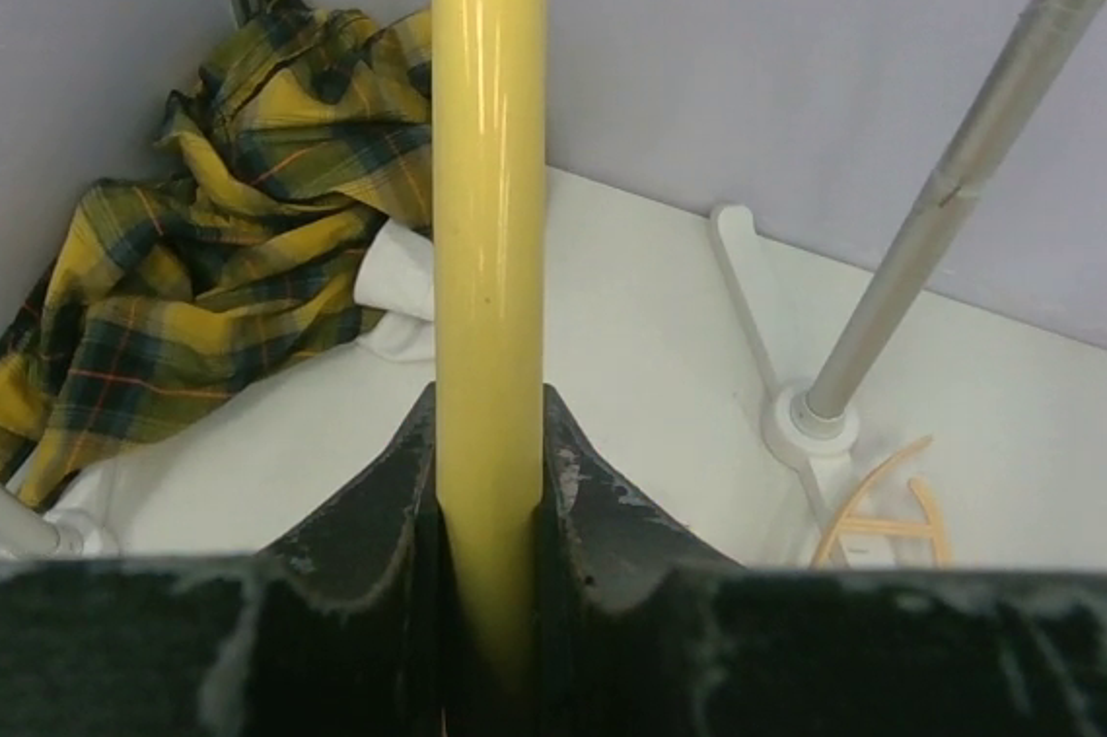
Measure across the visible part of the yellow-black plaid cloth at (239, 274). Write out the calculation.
Physical size ≈ 16.9 cm
Edges: (136, 183), (324, 349)
Size in the image = √((324 − 136)² + (349 − 183)²) = 251 px
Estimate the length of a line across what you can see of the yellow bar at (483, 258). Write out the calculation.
Physical size ≈ 1.1 cm
Edges: (436, 258), (541, 258)
Size in the image = 541 − 436 = 105 px
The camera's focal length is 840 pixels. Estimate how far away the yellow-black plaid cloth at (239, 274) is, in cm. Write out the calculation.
Distance from the camera = focal length × physical size / size in the image = 840 × 16.9 / 251 = 56.6 cm
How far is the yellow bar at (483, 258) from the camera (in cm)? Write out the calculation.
Distance from the camera = focal length × physical size / size in the image = 840 × 1.1 / 105 = 8.8 cm
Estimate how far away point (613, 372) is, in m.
0.60
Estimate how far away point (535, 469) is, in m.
0.09
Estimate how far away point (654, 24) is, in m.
0.57
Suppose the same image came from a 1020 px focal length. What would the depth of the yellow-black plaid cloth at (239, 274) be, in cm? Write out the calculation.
Distance from the camera = focal length × physical size / size in the image = 1020 × 16.9 / 251 = 68.7 cm
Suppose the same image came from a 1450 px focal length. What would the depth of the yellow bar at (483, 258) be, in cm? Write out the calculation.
Distance from the camera = focal length × physical size / size in the image = 1450 × 1.1 / 105 = 15.2 cm
